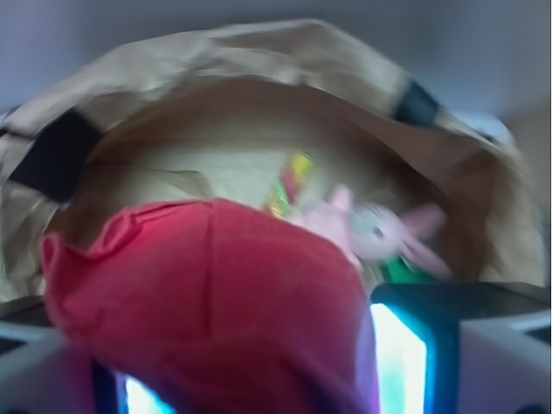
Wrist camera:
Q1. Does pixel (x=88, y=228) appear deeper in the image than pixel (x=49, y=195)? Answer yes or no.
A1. yes

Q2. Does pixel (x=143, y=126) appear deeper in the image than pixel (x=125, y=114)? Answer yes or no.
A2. yes

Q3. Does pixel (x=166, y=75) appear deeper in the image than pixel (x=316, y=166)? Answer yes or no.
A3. no

